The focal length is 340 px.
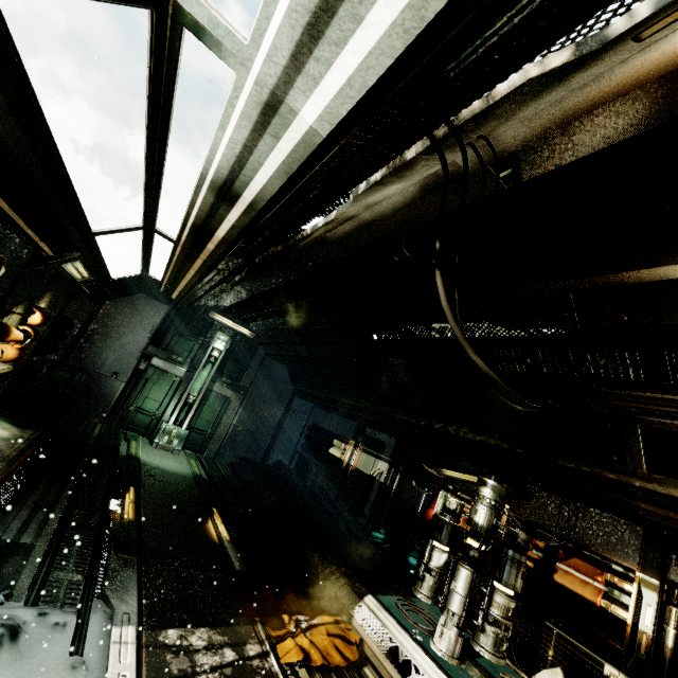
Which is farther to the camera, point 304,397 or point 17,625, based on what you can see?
point 304,397

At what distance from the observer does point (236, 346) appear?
1225 cm

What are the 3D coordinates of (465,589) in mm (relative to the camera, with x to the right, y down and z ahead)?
(1772, 3508, 4746)

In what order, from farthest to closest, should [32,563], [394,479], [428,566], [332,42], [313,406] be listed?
[313,406] → [394,479] → [428,566] → [32,563] → [332,42]

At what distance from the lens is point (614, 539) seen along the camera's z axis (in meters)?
4.90

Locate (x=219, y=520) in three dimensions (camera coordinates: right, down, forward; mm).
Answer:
(-2417, 3685, 6875)

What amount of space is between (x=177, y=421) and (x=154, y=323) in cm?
322

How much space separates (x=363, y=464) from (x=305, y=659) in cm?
604

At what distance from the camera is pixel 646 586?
4.45 m

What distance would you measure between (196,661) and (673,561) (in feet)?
19.2

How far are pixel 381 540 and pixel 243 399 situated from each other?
257 inches

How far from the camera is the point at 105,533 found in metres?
4.96

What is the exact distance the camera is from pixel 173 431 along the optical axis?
10.5 meters

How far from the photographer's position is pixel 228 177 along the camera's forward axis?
2.73m

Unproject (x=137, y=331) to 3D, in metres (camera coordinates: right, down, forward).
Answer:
(-6.35, -0.25, 10.66)

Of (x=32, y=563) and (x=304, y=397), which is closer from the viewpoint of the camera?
(x=32, y=563)

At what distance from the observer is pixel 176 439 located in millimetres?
10492

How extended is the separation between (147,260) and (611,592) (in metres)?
9.23

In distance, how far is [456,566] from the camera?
4.97 m

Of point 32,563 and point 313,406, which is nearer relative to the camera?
point 32,563

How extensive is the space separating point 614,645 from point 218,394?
11030 mm

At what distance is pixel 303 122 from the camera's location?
1907 millimetres

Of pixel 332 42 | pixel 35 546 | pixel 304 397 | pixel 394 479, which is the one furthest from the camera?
pixel 304 397
